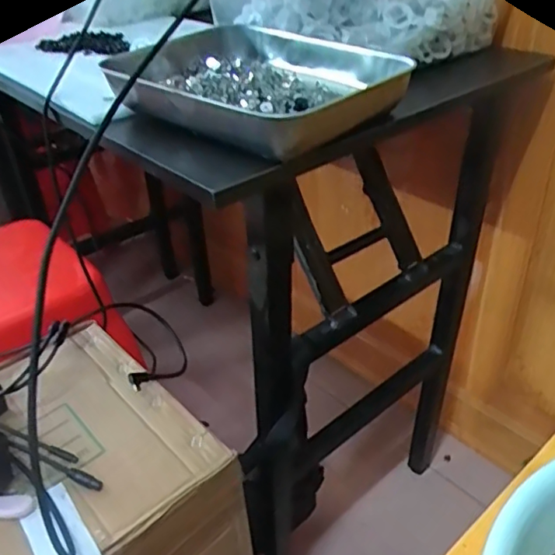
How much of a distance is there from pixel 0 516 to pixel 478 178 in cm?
65.2

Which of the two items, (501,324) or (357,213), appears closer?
(501,324)

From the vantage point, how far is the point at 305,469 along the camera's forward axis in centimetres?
80.4

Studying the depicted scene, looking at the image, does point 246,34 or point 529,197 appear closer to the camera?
point 246,34

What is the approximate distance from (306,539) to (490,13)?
869 mm

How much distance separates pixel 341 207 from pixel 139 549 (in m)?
0.77

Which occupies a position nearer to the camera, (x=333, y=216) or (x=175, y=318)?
(x=333, y=216)

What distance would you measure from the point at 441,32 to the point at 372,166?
16.1 centimetres

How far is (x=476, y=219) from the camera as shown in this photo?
0.77 meters

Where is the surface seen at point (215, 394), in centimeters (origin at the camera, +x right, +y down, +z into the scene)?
(-13.9, 26.3, 129.3)

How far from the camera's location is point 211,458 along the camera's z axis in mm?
555

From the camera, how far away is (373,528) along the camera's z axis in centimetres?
100.8

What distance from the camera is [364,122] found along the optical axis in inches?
19.54

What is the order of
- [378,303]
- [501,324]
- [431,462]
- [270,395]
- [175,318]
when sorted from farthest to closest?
[175,318] → [431,462] → [501,324] → [378,303] → [270,395]

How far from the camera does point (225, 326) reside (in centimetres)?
148.0

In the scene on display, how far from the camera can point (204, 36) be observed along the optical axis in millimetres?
640

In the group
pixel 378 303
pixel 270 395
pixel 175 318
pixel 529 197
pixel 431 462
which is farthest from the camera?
pixel 175 318

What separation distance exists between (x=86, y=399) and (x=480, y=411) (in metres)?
0.76

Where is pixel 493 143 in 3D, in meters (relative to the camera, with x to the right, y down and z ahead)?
(0.269, -0.167, 0.715)

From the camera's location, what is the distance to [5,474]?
0.55m

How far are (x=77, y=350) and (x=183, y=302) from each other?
85.0 centimetres

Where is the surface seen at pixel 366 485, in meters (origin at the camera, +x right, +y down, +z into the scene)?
(0.171, 0.399, 1.104)

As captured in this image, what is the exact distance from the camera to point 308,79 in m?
0.59
